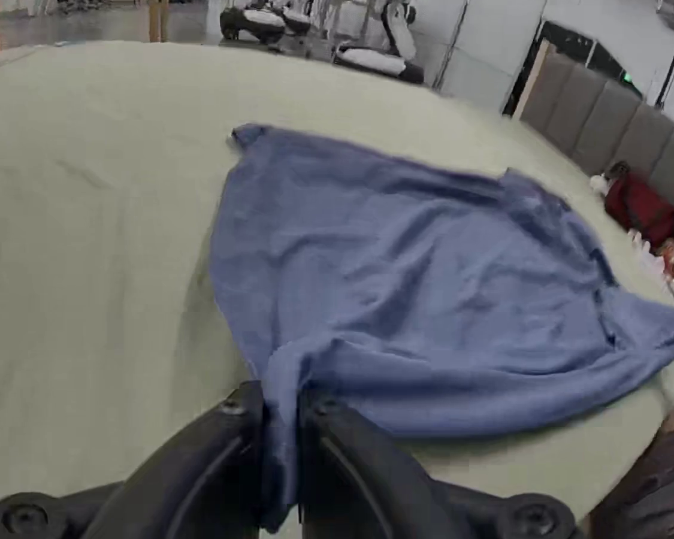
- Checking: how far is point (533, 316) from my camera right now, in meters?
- 0.307 meters
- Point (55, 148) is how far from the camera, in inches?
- 11.1 inches
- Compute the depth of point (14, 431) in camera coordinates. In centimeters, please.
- 11.2 centimeters
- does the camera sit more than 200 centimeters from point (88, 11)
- Yes
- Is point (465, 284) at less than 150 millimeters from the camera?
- No
